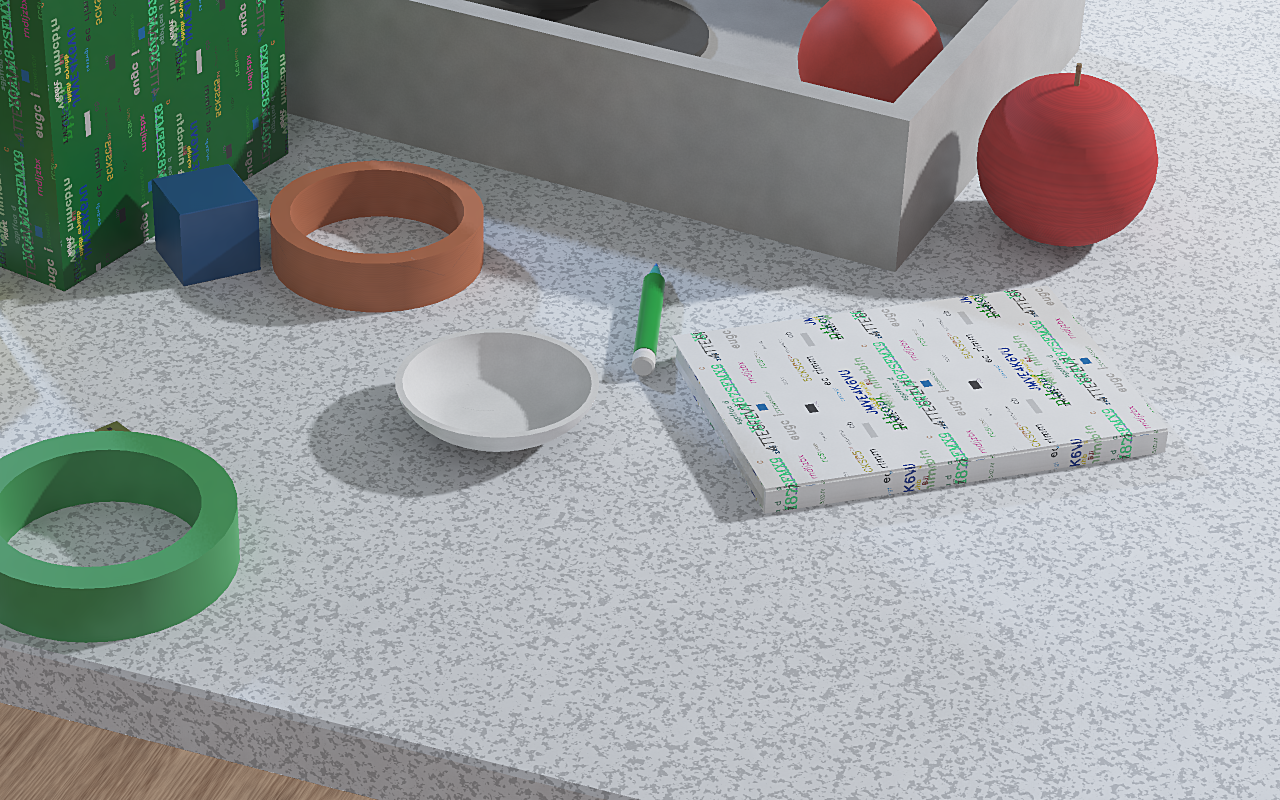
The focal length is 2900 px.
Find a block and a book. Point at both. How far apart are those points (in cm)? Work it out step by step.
Block: at (206, 224), depth: about 124.5 cm
Book: at (913, 397), depth: about 118.1 cm
Gap in the image plane: about 30.6 cm
Depth gap = 124.5 - 118.1 = 6.4 cm
Total distance = sqrt(gap in the image plane^2 + depth gap^2) = sqrt(30.6^2 + 6.4^2) = 31.3 cm
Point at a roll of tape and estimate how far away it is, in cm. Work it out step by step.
Position in the image: (385, 271)
Opposite edges: (271, 236), (483, 236)
Apparent span = 483 - 271 = 212 px
Physical span: about 9.1 cm
Depth = focal length * physical span / apparent span = 2900 * 9.1 / 212 = 124.5 cm
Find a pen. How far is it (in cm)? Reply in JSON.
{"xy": [648, 323], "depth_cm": 122.5}
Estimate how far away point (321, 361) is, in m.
1.21
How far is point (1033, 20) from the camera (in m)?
1.39
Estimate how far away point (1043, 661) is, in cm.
105.4
